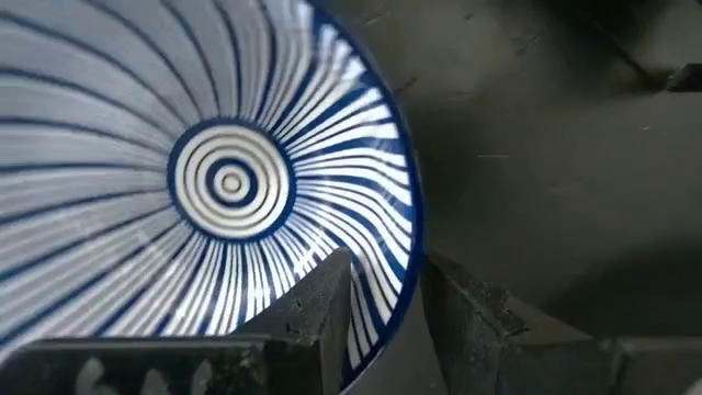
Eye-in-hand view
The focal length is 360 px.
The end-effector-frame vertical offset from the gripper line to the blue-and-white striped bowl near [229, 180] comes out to 1.9 centimetres up.
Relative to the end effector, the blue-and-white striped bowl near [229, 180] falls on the left.
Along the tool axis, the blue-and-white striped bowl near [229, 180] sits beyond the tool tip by 2.4 centimetres.
